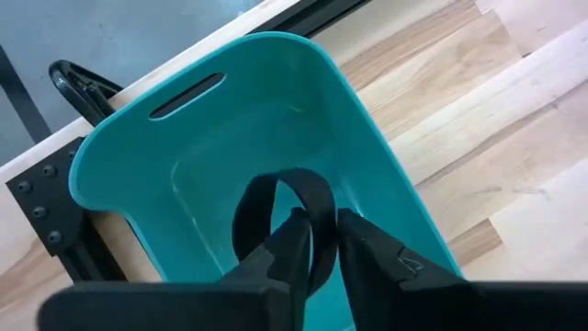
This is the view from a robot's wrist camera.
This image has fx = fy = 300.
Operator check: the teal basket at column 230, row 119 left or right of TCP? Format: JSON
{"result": "left"}
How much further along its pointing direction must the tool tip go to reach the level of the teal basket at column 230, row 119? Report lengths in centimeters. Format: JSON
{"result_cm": 11.6}
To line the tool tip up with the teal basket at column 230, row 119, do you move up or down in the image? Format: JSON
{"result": "up"}
